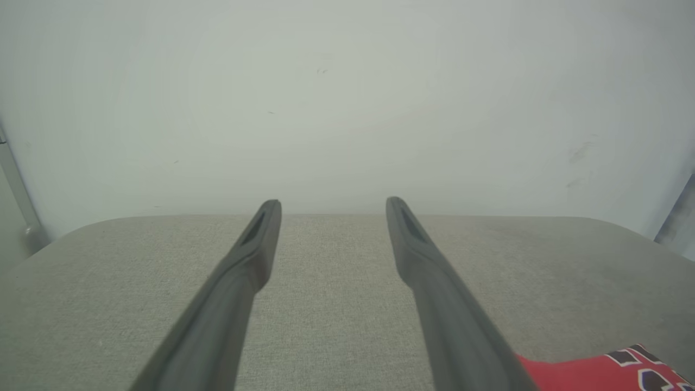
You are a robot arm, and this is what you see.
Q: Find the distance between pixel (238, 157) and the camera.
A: From the look of it, pixel (238, 157) is 60.5 cm from the camera.
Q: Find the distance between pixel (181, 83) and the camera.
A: From the look of it, pixel (181, 83) is 53.1 cm from the camera.
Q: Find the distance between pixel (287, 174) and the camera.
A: From the look of it, pixel (287, 174) is 63.5 cm from the camera.
